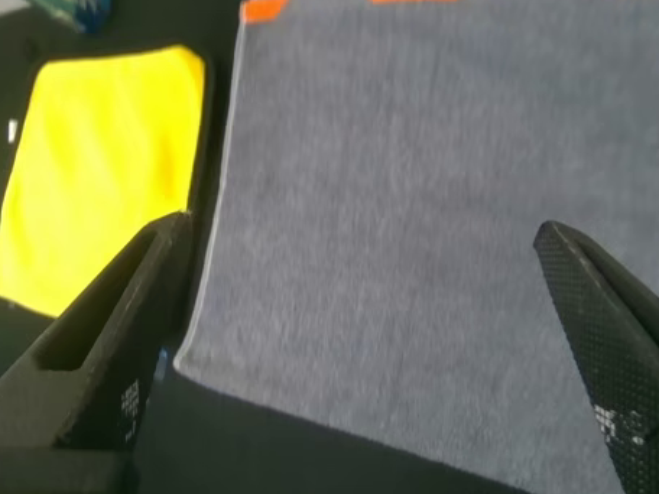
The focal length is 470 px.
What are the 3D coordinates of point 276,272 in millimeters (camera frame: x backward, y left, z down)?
(-366, 41, 20)

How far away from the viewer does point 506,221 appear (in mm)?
303

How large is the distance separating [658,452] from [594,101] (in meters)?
0.273

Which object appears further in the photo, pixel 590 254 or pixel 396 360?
pixel 396 360

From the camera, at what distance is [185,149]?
1.409ft

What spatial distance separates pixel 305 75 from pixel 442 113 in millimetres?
121

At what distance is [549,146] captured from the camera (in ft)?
0.985

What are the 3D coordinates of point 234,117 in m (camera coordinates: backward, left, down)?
(-0.408, 0.082, -0.112)

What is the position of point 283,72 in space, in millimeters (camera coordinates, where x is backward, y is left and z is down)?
(-392, 38, -145)

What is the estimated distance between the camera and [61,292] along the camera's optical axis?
46.1 centimetres

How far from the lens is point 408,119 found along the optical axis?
341mm

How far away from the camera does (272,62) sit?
0.399m

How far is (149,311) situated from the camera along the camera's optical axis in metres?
0.097

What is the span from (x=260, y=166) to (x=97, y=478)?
1.124 ft

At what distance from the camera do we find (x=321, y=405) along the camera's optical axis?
332mm

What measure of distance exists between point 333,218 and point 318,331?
8.4cm

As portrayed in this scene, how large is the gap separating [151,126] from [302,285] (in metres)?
0.232

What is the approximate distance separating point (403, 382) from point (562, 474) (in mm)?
104

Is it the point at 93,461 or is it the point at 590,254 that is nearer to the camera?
the point at 93,461

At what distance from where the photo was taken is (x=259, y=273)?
0.372 metres

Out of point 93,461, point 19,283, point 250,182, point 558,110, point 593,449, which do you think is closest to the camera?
point 93,461

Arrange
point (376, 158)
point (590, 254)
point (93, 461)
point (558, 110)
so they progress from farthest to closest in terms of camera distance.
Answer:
point (376, 158) → point (558, 110) → point (590, 254) → point (93, 461)

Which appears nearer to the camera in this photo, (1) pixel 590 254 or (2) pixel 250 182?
(1) pixel 590 254
